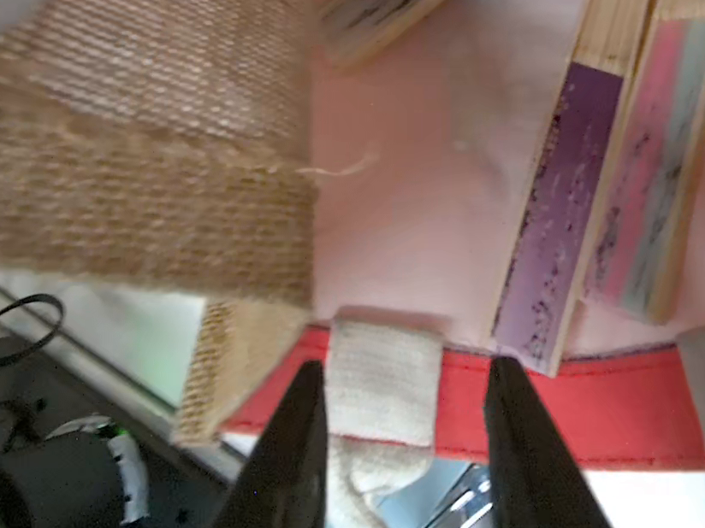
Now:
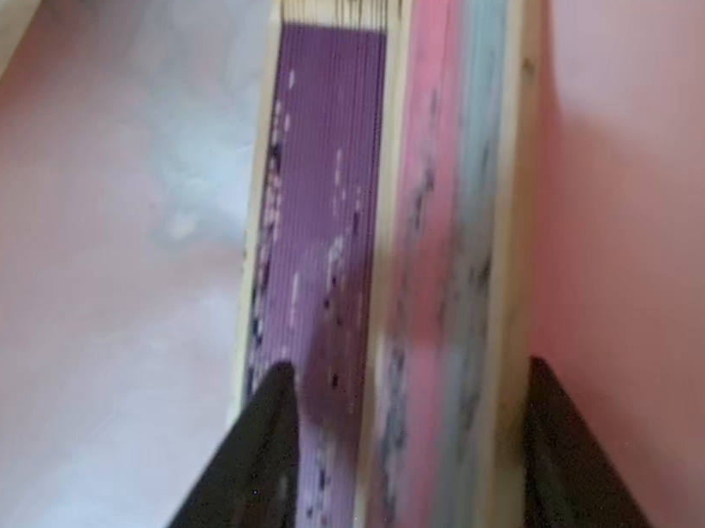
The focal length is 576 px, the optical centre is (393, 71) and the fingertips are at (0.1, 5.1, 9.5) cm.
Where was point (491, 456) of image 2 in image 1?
[671, 240]
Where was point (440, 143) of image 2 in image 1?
[654, 122]
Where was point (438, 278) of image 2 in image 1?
[646, 176]
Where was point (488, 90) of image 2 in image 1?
[687, 102]
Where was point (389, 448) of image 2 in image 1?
[604, 247]
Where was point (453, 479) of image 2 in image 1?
[646, 252]
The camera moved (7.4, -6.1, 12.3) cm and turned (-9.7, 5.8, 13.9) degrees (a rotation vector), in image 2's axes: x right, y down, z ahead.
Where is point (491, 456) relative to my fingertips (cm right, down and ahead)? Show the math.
Same point in image 1: (671, 240)
Lens distortion: small
Without the rotation = (671, 240) rotated by (9.7, -5.8, -13.9) degrees = (615, 75)
Shift in y = 75 - 456 = -381 px
Pixels from centre = 75 - 71 = 4 px
Depth = (focal length * move down - pixels from centre * move ahead) / shift = (576 * (-6.1) - 4 * 12.3) / (-381) = (-3513.6 - 49.2) / (-381) = -3562.8 / (-381) = 9.4 cm
Right of the camera: about 1.6 cm
Down from the camera: about 5.8 cm
From the fingertips = (right, down, depth) - fingertips = (1.6, 5.8, 9.4) - (0.1, 5.1, 9.5) = (1.5, 0.7, -0.1) cm
Between the fingers? yes
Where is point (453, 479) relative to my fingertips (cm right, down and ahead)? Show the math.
Same point in image 1: (646, 252)
Lens distortion: small
Without the rotation = (646, 252) rotated by (9.7, -5.8, -13.9) degrees = (595, 91)
Shift in y = 91 - 479 = -388 px
Pixels from centre = 91 - 71 = 20 px
Depth = (focal length * move down - pixels from centre * move ahead) / shift = (576 * (-6.1) - 20 * 12.3) / (-388) = (-3513.6 - 246) / (-388) = -3759.6 / (-388) = 9.7 cm
Right of the camera: about 1.0 cm
Down from the camera: about 6.4 cm
From the fingertips = (right, down, depth) - fingertips = (1.0, 6.4, 9.7) - (0.1, 5.1, 9.5) = (0.9, 1.3, 0.2) cm
Between the fingers? maybe
